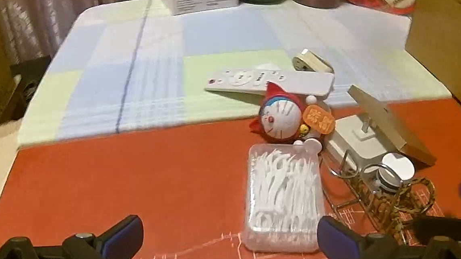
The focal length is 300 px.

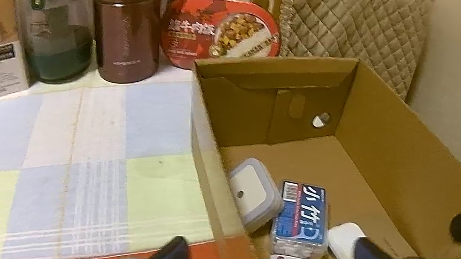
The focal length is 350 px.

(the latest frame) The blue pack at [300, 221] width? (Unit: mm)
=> 51 millimetres
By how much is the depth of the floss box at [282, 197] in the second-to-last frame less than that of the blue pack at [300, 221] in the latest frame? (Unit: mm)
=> 125 millimetres
